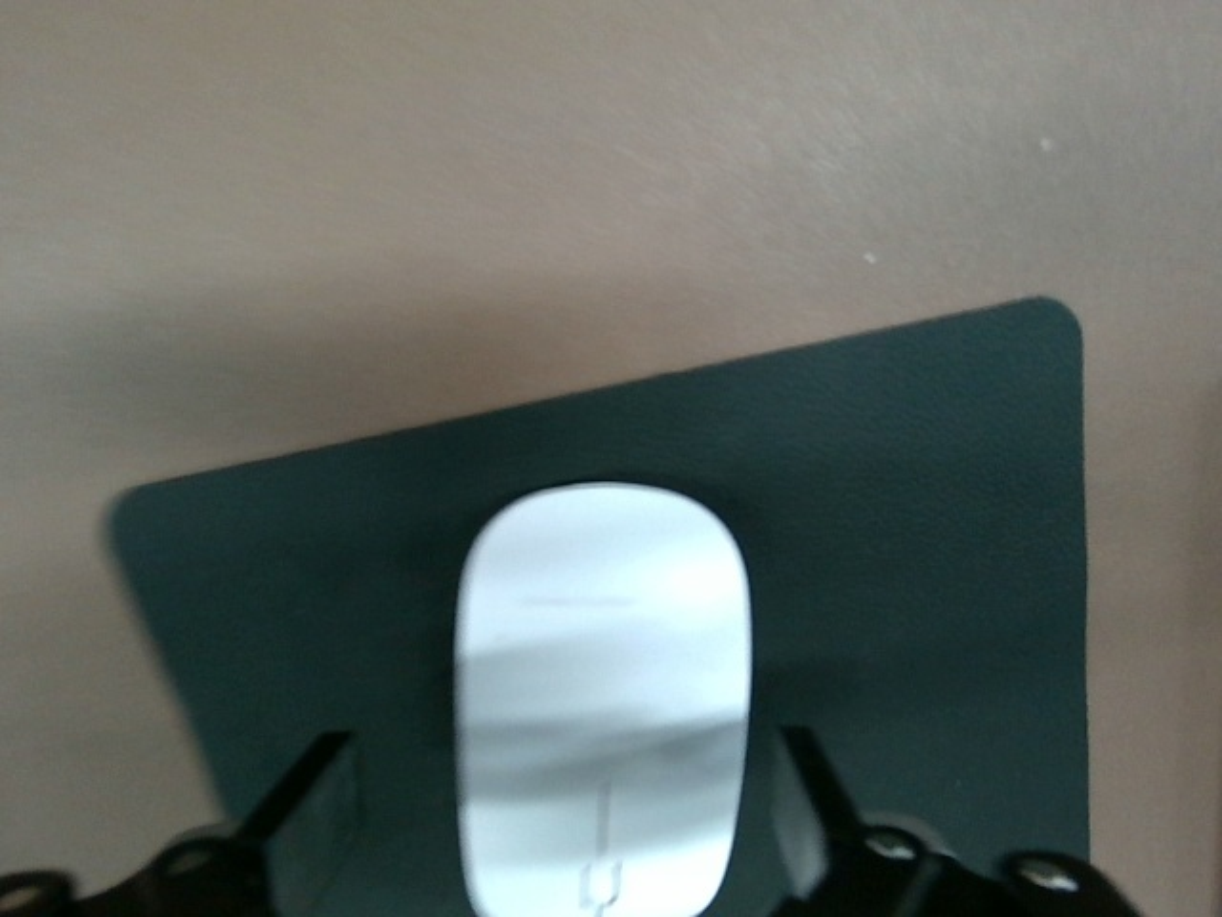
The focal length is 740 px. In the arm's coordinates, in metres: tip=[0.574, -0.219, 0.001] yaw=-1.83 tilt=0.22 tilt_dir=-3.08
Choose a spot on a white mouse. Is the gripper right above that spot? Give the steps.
White mouse: at (600, 688)
Going straight down, the gripper lands at: (570, 746)
Gap right in the picture: about 0.007 m
Gap up in the picture: about 0.021 m
Picture right, in the arm's axes = (cos(yaw), sin(yaw)) = (cos(-1.83), sin(-1.83)) = (-0.256, -0.967)
Picture up, in the arm's axes = (-sin(yaw), cos(yaw)) = (0.967, -0.256)
Move = gap right * picture right + gap up * picture up = 0.007 * (-0.256, -0.967) + 0.021 * (0.967, -0.256) = (0.019, -0.012) m
Goal = tip + move = (0.574, -0.219) + (0.019, -0.012) = (0.593, -0.231) m
Distance to move = sqrt(0.019^2 + (-0.012)^2) = 0.022 m
Lined up (within 0.02 m)? 0.022 >= 0.02, so no
